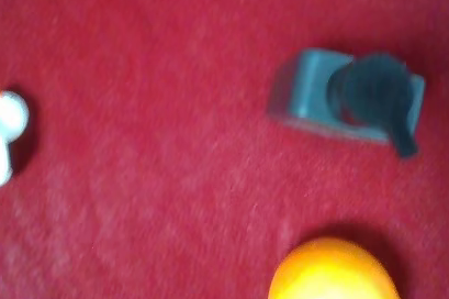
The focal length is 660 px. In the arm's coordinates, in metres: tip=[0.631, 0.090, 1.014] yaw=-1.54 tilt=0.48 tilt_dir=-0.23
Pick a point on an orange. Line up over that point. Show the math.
Orange: at (328, 285)
Where the gripper would land: (162, 144)
Error right in the picture ≈ 0.084 m
Error up in the picture ≈ -0.072 m
Picture right, in the arm's axes = (cos(yaw), sin(yaw)) = (cos(-1.54), sin(-1.54)) = (0.031, -1.000)
Picture up, in the arm's axes = (-sin(yaw), cos(yaw)) = (1.000, 0.031)
Move = error right * picture right + error up * picture up = 0.084 * (0.031, -1.000) + (-0.072) * (1.000, 0.031) = (-0.069, -0.086) m
Goal = tip + move = (0.631, 0.090) + (-0.069, -0.086) = (0.562, 0.004) m
Distance to move = sqrt((-0.069)^2 + (-0.086)^2) = 0.110 m
Already lined up (within 0.02 m)? 0.110 >= 0.02, so no
